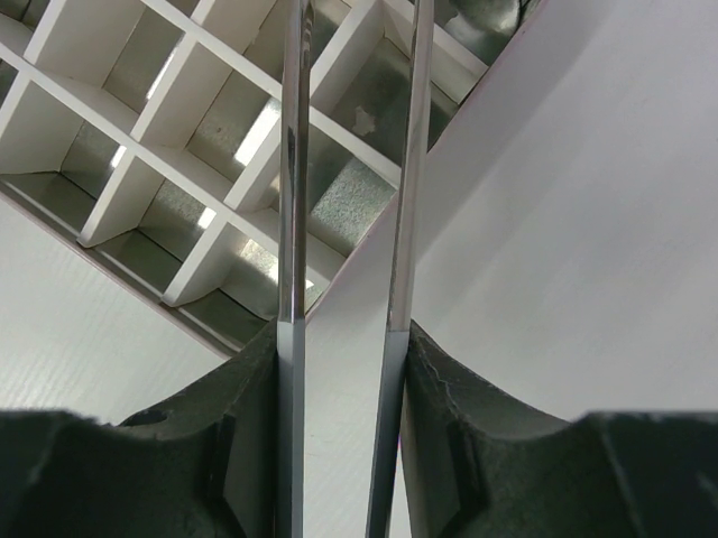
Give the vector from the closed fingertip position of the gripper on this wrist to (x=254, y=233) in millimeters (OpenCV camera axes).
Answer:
(-33, -30, 26)

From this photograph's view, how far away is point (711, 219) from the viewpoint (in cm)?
21.3

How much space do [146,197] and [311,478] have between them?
6.37 inches

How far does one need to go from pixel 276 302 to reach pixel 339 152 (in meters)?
0.076

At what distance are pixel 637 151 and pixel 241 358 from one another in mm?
192

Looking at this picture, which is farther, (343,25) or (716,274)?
(716,274)

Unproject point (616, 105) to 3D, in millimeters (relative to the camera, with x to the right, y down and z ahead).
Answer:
(109, -69, 207)

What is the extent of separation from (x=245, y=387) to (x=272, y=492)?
2.8 cm

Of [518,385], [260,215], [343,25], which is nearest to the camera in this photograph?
[343,25]

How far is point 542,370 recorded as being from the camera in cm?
23.1

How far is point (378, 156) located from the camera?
16.7 cm

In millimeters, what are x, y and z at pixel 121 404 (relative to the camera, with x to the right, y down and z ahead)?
(-125, 71, 251)

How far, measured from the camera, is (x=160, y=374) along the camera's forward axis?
246 mm

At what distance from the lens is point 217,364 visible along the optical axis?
0.799ft

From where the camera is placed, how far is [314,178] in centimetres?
22.0

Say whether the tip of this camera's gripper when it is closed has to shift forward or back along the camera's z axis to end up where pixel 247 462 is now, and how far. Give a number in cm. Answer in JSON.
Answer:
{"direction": "back", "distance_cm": 7.2}

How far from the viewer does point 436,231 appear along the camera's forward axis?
0.729ft

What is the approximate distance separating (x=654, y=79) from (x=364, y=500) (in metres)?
0.238

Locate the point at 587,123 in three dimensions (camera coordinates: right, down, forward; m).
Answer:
(0.098, -0.062, 0.209)

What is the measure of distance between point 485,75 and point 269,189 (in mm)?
87

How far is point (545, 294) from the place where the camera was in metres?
0.224

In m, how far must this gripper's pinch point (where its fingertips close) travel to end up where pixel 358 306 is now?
0.082

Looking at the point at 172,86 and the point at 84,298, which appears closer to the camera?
the point at 172,86

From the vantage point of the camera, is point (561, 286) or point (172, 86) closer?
point (172, 86)

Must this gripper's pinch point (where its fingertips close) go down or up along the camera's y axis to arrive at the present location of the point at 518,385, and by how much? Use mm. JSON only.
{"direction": "down", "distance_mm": 38}

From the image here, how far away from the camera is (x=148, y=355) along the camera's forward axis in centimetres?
24.4

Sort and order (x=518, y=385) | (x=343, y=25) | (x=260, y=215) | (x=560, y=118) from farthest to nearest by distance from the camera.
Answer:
(x=518, y=385)
(x=560, y=118)
(x=260, y=215)
(x=343, y=25)
